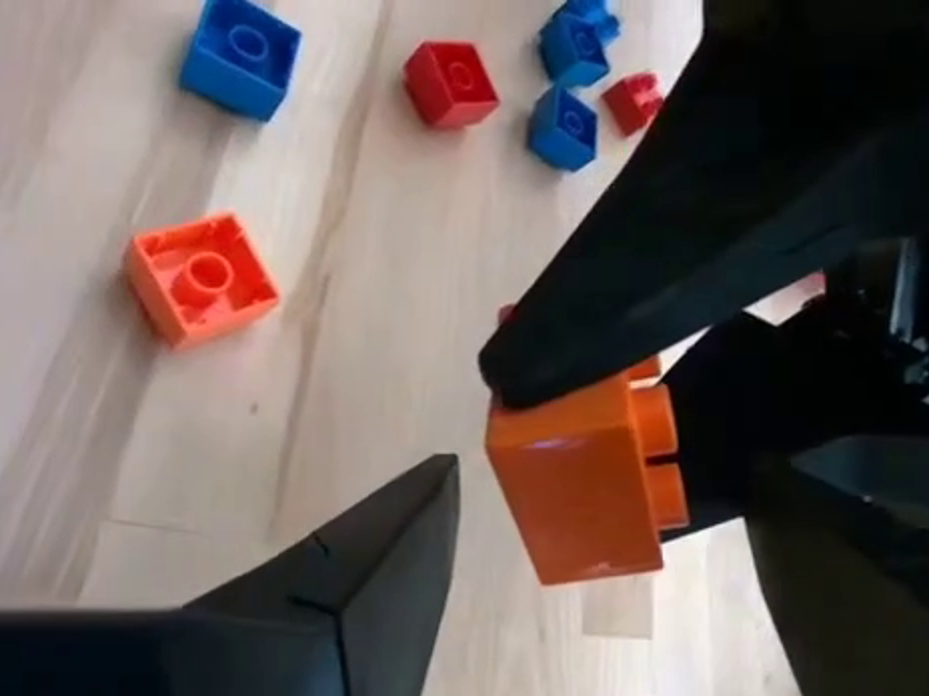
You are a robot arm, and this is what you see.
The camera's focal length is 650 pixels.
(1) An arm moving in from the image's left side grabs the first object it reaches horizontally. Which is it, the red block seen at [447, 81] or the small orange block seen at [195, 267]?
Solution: the small orange block
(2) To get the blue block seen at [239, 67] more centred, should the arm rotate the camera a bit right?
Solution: no
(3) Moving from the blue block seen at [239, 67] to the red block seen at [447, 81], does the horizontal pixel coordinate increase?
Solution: yes
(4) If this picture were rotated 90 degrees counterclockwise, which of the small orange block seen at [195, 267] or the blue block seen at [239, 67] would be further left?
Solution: the blue block
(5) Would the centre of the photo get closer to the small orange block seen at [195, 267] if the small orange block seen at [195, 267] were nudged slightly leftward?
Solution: no
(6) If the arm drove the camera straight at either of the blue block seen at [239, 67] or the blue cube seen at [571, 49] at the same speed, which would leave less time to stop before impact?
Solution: the blue block
